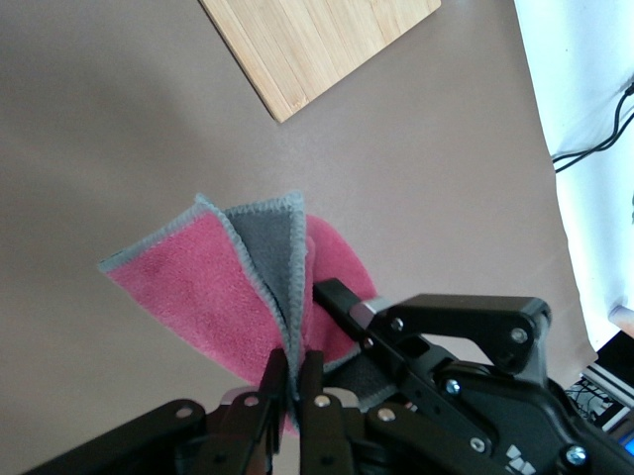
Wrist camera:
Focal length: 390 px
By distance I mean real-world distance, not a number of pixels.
how far the spot at (455,332) from the spot at (74,309) 42.4 centimeters
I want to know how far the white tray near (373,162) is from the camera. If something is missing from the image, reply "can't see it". can't see it
Could you estimate how far the spot at (443,123) is from the camera? 53.2 centimeters
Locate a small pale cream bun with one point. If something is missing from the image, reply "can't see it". can't see it
